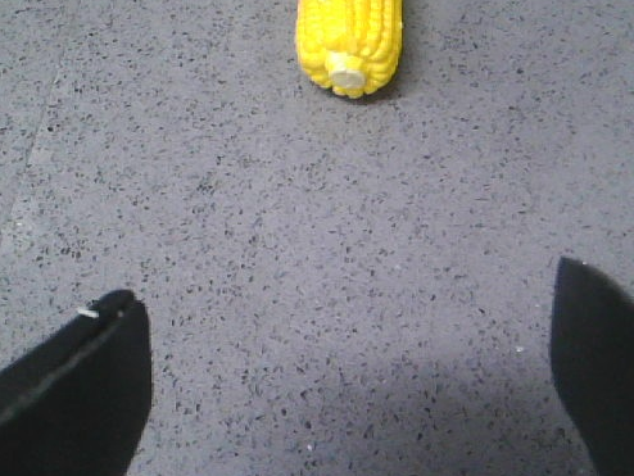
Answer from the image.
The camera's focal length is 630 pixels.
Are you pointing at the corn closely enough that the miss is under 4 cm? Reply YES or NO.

YES

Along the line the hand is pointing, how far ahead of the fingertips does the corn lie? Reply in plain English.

The gripper's remaining advance to be level with the corn is 18.7 cm.

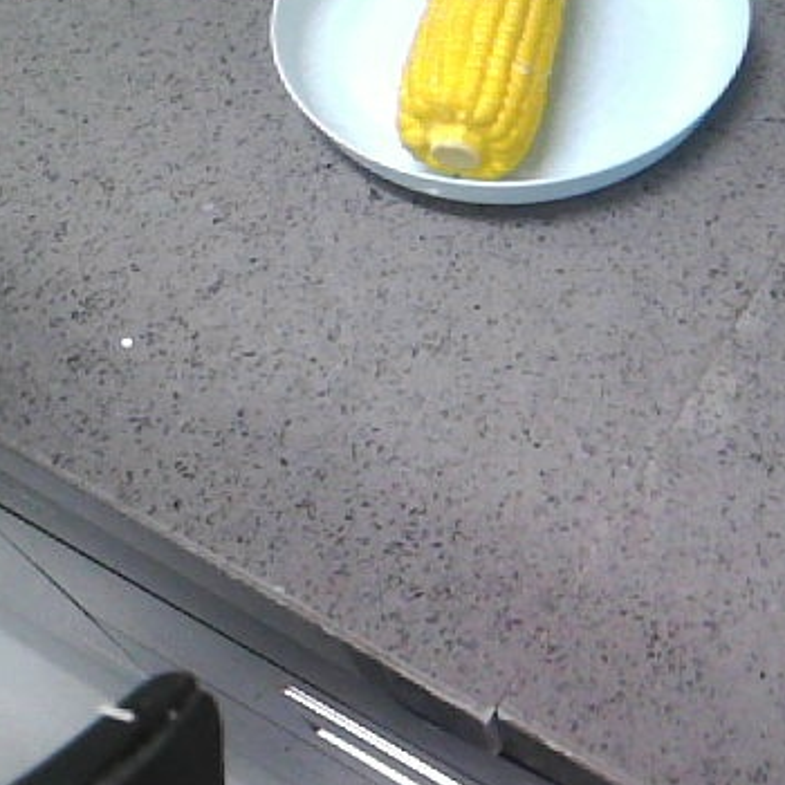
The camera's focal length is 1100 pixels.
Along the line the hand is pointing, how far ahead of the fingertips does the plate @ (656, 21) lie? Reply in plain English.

The gripper's remaining advance to be level with the plate is 38.0 cm.

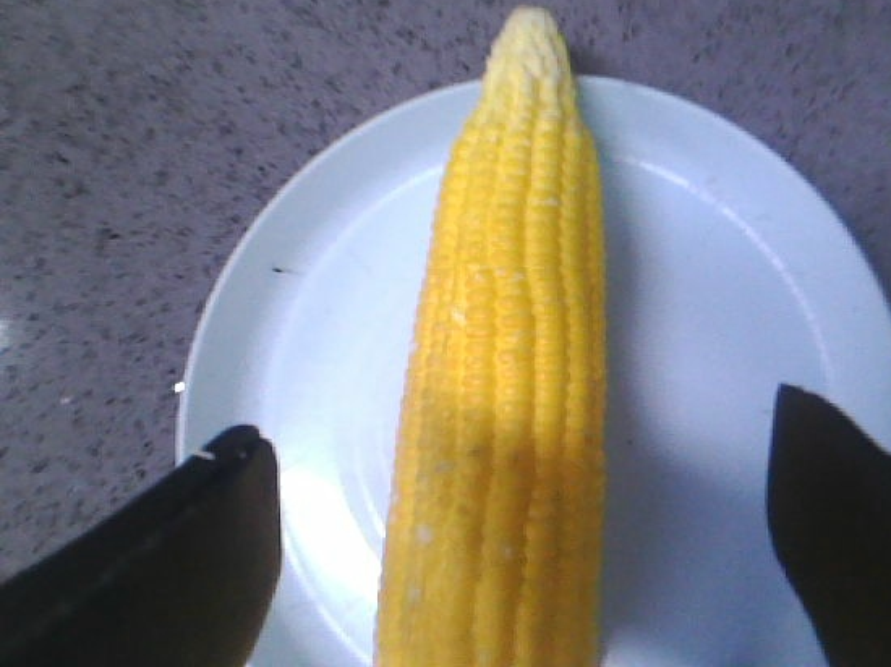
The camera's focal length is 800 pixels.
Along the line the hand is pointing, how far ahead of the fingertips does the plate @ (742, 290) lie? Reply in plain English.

The gripper's remaining advance to be level with the plate is 9.9 cm.

